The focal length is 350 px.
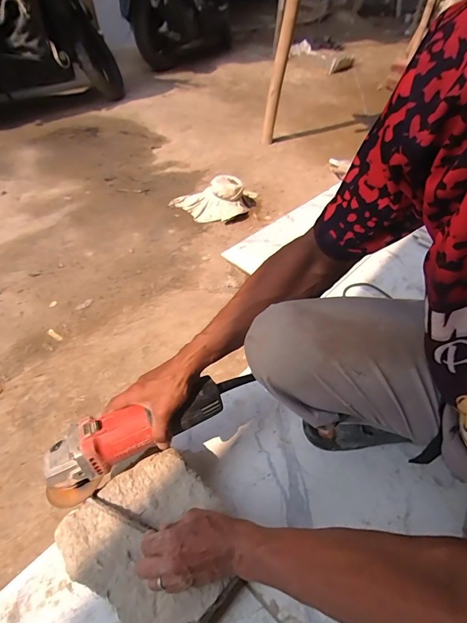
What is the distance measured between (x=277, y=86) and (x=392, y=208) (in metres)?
2.098

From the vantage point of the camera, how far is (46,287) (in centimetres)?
120.4

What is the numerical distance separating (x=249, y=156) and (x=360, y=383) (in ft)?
6.567

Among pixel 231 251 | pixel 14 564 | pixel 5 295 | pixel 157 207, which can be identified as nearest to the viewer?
pixel 14 564

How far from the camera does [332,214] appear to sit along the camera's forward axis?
1.235ft

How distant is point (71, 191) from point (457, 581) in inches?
71.93

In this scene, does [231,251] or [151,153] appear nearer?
[231,251]

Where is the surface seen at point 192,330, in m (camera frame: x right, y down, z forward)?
(-0.109, 0.052, 0.934)

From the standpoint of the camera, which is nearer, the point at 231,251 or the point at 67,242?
the point at 231,251

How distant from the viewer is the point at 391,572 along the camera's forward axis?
0.255m

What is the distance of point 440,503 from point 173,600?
44.7cm

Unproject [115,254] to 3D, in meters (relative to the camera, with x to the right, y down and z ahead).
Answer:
(-0.464, -0.226, 1.377)

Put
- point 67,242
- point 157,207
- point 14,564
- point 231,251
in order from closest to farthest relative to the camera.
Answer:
point 14,564 < point 231,251 < point 67,242 < point 157,207

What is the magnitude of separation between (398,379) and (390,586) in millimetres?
192

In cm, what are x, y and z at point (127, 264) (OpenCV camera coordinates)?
(-40.1, -17.6, 132.2)

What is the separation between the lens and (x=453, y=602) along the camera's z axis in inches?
8.65

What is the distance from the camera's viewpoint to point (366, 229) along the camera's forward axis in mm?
344

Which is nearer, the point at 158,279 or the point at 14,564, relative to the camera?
the point at 14,564

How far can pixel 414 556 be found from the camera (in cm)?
25.9

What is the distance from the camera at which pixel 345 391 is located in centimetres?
37.2

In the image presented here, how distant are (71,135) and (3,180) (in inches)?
24.51

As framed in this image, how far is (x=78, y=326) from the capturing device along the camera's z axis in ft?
3.578

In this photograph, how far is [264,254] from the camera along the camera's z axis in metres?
1.025
